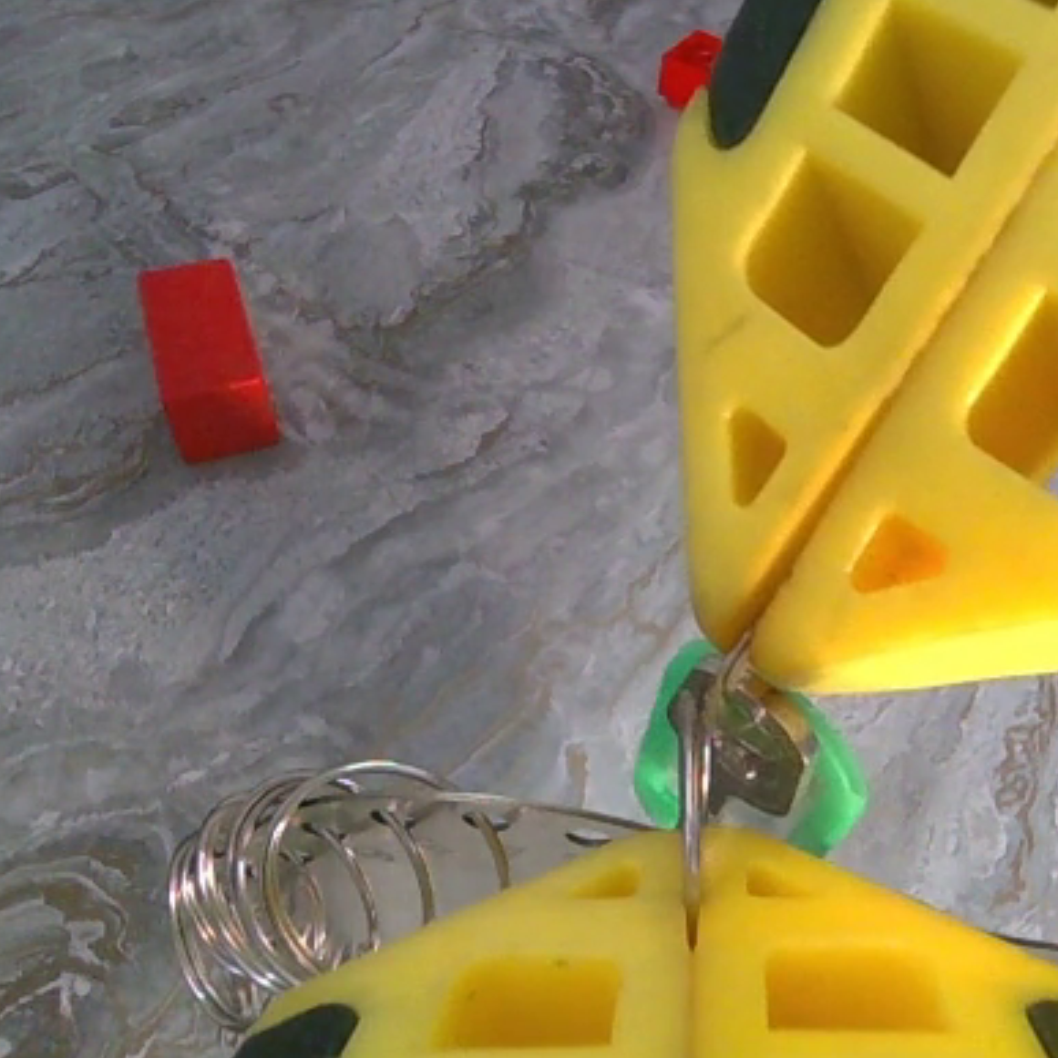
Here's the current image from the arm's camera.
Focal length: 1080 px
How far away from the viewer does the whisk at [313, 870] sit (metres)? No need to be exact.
roughly 0.27m

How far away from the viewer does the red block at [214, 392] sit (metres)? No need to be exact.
roughly 0.32m

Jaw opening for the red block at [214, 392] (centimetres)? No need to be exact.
roughly 3cm

